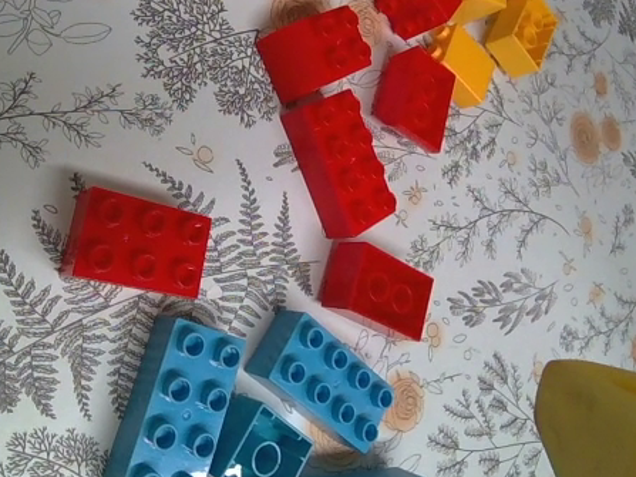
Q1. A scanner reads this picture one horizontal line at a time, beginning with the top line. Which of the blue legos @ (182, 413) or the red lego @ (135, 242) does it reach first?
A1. the red lego

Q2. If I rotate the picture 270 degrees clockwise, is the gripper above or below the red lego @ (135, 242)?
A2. above

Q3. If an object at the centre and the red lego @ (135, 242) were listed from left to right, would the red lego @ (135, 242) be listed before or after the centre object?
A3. before

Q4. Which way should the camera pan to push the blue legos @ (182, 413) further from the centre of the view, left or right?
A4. right

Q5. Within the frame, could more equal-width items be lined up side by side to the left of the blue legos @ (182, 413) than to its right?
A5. no

